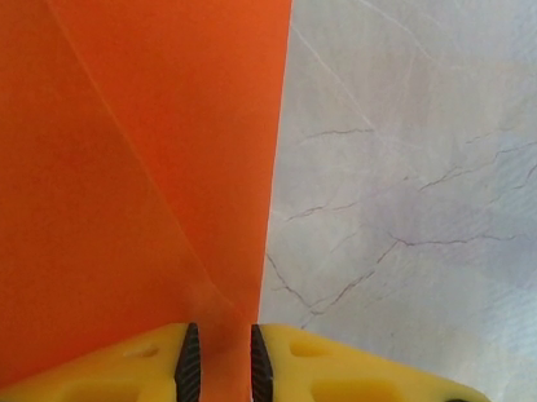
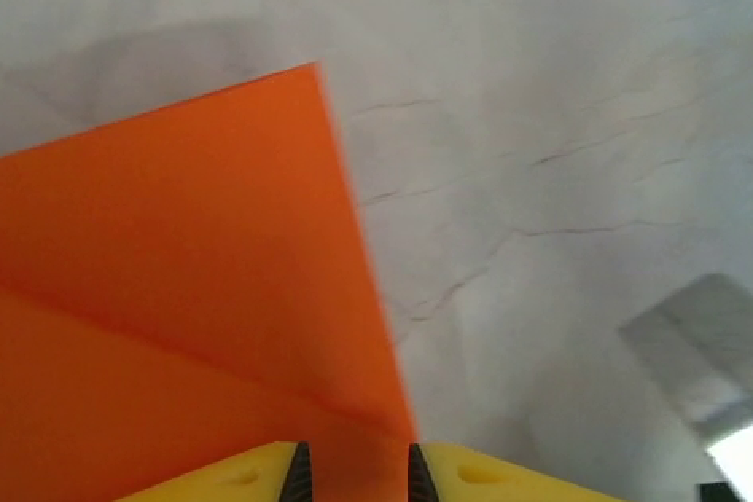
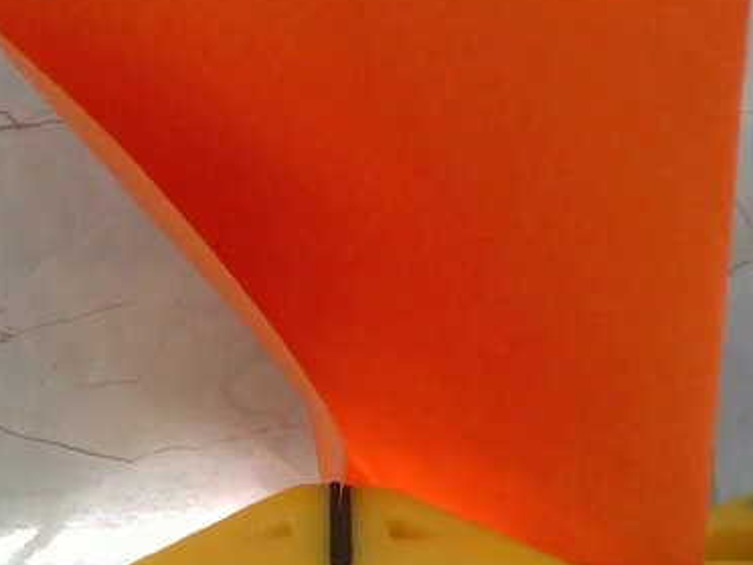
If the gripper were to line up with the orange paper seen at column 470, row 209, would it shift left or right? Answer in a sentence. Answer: To grasp the orange paper seen at column 470, row 209, the jaws have to slide right.
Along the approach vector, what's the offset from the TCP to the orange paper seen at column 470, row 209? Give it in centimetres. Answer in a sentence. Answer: Only counting the approach direction, the orange paper seen at column 470, row 209 is forward of the fingertip plane by 2.8 centimeters.
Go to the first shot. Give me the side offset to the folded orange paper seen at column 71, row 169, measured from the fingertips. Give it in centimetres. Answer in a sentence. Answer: Measured sideways from the fingers, the position of the folded orange paper seen at column 71, row 169 is 2.2 centimeters left.
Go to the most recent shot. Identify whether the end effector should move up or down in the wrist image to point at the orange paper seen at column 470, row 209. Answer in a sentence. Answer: To aim directly at the orange paper seen at column 470, row 209, the end effector must shift, in its own camera frame, up.
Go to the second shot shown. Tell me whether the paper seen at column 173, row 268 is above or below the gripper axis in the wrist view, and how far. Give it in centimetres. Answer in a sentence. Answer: In the tool frame, the up-or-down offset from the tool line to the paper seen at column 173, row 268 is 2.9 centimeters up.
